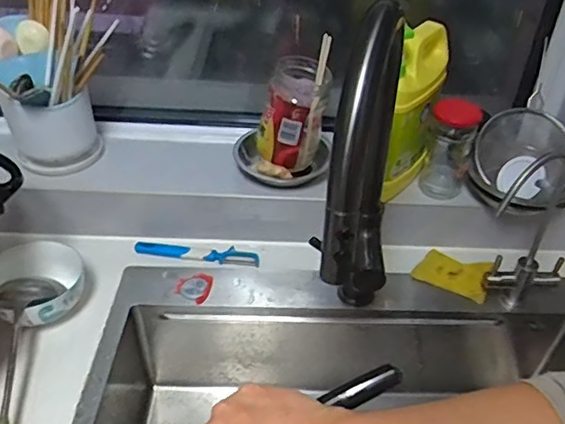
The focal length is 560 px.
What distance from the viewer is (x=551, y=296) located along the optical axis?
78.6cm

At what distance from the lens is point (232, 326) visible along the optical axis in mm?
808

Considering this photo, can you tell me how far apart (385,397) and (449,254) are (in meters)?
0.26

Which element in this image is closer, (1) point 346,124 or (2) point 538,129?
(1) point 346,124

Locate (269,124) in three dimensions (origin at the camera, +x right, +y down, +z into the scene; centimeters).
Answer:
(-1.8, -12.3, 81.3)

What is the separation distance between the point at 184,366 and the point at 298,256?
0.25 meters

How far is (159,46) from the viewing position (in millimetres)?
1270

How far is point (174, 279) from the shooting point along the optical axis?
808 mm

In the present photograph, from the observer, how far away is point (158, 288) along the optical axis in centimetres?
79.8

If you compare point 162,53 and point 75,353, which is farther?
point 162,53

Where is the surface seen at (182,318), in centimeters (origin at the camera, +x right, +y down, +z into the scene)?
(-13.9, 14.9, 78.8)

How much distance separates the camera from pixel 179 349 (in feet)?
2.83

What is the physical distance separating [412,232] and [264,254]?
0.760 ft

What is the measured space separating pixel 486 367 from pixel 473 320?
0.442ft

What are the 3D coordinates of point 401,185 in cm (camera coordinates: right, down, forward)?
(17.4, -3.9, 81.3)

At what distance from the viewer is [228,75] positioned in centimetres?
204.5

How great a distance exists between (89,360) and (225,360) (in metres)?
0.22

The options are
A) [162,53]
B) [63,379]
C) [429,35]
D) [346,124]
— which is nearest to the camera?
[346,124]

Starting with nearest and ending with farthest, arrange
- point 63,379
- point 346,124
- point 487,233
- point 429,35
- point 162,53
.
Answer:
point 346,124, point 63,379, point 429,35, point 487,233, point 162,53

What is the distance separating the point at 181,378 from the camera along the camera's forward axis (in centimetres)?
89.2

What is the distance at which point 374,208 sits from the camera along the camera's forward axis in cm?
69.3

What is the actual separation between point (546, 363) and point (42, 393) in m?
0.71

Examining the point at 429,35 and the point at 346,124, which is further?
the point at 429,35
